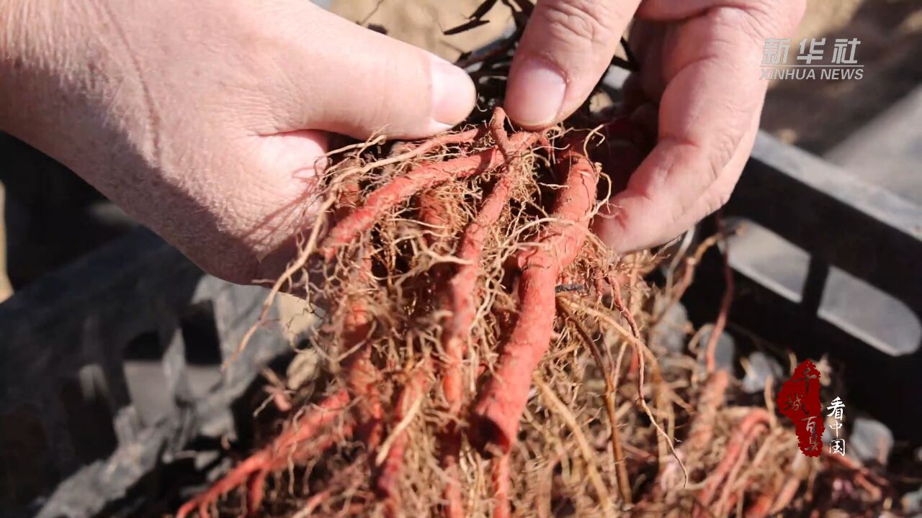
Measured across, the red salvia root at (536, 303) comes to 0.012 metres.
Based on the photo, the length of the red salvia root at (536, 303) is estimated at 0.105 metres.
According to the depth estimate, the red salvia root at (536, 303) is 0.335 metres from the camera.
